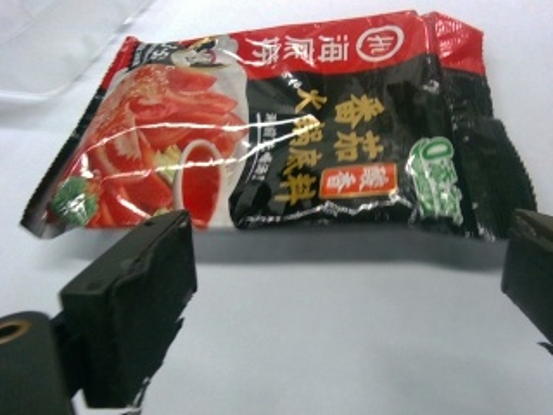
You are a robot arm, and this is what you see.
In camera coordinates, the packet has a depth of 19.4 cm.
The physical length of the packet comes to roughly 22.9 cm.
